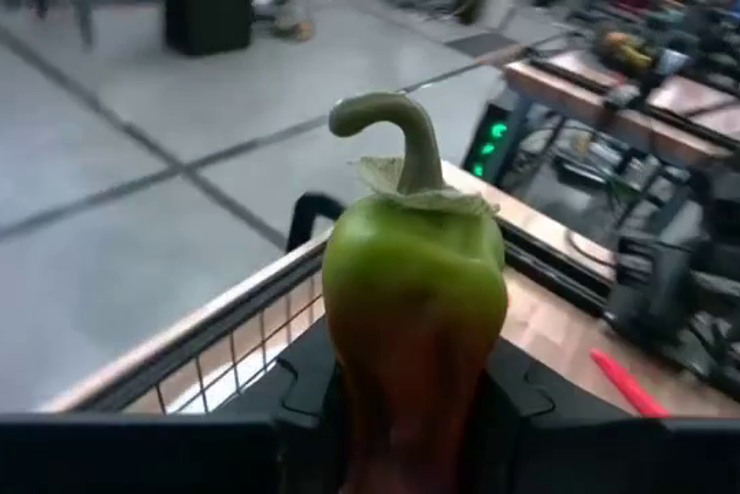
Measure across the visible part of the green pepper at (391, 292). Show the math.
Physical span ≈ 3.0 cm
Endpoints: (324, 292), (506, 292)
Span in pixels = 506 - 324 = 182 px
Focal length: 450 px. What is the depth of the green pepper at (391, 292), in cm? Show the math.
Distance from the camera = focal length × physical span / span in pixels = 450 × 3.0 / 182 = 7.4 cm
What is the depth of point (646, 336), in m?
0.548
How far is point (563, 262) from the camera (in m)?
0.633
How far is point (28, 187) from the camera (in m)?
1.681
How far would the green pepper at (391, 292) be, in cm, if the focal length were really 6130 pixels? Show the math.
Distance from the camera = focal length × physical span / span in pixels = 6130 × 3.0 / 182 = 101.0 cm
